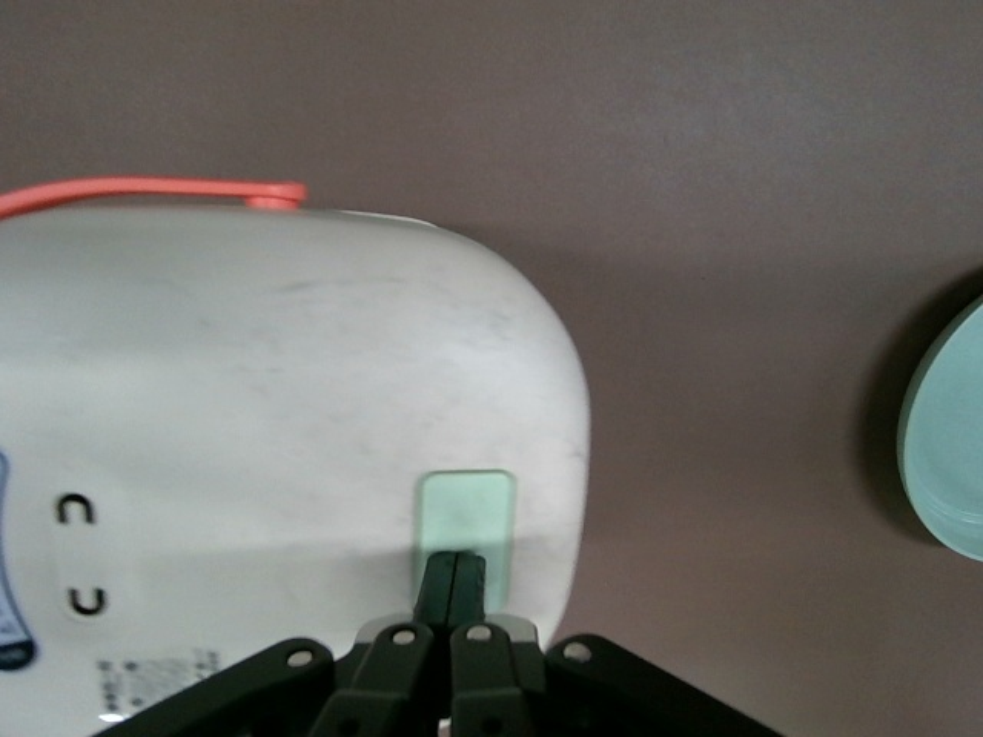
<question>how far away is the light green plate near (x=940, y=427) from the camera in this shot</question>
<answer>approximately 359mm</answer>
